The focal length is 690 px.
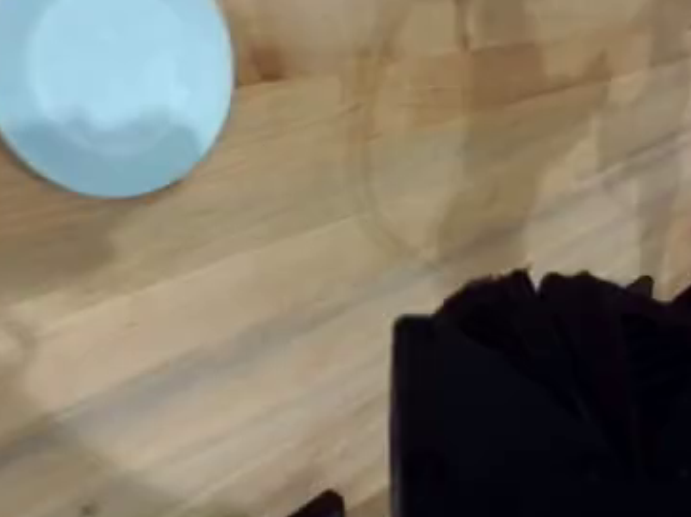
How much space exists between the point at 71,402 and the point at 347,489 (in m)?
0.237

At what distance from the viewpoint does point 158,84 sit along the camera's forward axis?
325 millimetres

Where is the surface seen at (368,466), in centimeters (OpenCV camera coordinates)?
(1.8, 15.5, 52.2)

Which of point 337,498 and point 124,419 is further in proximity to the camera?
point 337,498

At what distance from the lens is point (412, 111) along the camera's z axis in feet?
1.491

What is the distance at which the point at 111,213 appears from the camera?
0.331 meters

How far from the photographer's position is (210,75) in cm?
33.8

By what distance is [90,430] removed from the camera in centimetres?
35.4

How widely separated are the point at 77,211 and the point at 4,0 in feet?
0.305

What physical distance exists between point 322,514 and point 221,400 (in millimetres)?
133

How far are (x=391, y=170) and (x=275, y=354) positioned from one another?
14.1 cm

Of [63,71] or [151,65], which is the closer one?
[63,71]

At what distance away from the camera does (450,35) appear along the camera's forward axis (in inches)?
18.18

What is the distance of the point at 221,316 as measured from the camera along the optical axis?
392 mm

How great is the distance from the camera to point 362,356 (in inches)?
19.08

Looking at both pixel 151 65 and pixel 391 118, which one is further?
pixel 391 118

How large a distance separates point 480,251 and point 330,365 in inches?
6.59

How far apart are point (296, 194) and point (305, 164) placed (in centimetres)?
1.9

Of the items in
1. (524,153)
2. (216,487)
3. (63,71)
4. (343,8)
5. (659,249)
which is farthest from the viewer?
(659,249)

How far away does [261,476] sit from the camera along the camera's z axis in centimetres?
44.6

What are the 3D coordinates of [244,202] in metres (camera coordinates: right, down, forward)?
(-0.055, -0.031, 0.382)

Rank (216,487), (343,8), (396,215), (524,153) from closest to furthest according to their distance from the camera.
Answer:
(343,8)
(216,487)
(396,215)
(524,153)

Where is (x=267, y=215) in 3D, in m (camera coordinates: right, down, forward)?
(-0.044, -0.024, 0.394)
